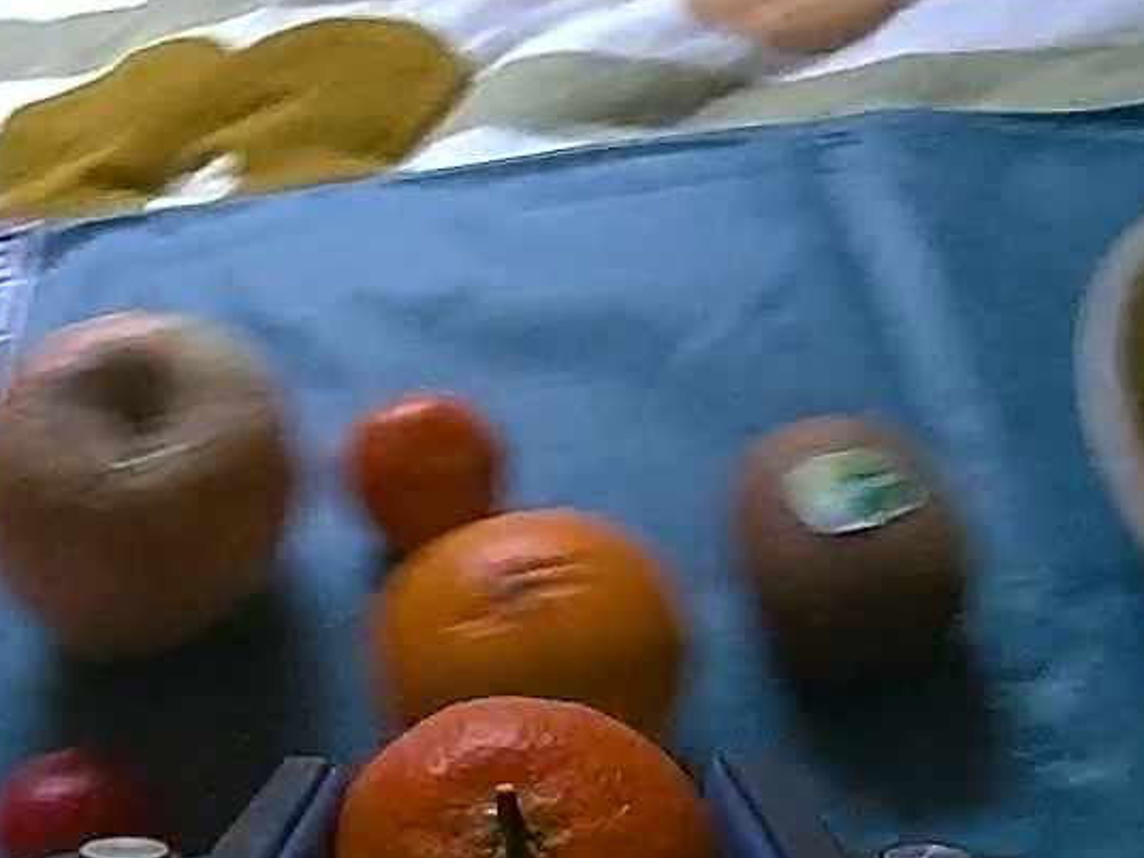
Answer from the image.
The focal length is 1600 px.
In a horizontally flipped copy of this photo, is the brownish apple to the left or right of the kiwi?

right

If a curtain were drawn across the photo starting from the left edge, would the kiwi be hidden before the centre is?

no

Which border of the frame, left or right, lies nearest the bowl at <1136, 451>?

right

